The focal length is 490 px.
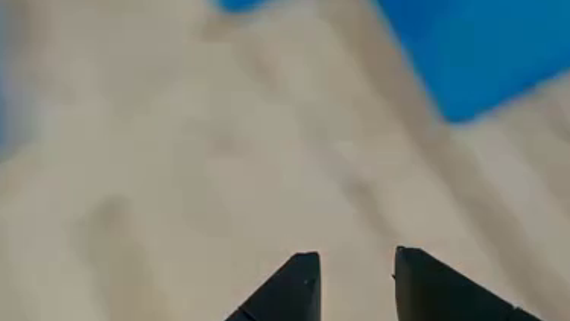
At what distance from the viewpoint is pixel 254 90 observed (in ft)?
1.096

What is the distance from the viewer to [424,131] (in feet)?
0.951

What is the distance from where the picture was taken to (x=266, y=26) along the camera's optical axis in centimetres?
34.3

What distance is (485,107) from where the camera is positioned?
0.282 m

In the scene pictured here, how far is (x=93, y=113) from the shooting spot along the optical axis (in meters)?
0.373

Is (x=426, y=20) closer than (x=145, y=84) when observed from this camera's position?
Yes

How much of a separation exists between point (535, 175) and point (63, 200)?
316 millimetres

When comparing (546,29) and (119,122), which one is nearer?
(546,29)

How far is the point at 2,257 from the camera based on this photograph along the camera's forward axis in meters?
0.368

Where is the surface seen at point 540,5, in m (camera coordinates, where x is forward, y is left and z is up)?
(0.286, -0.152, 0.092)

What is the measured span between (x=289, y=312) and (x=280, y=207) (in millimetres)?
234

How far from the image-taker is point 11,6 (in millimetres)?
428

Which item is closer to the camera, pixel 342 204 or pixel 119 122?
pixel 342 204

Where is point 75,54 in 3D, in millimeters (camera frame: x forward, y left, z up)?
(393, 163, 83)

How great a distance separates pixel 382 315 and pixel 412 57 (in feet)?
0.514

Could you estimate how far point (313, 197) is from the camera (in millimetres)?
302

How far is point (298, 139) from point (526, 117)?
135 millimetres

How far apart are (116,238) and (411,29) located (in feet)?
0.785

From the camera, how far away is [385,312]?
0.273 m

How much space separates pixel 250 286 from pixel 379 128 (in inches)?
4.93

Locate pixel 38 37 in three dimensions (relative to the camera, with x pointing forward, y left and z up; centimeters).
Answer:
(40.9, 19.9, 10.0)
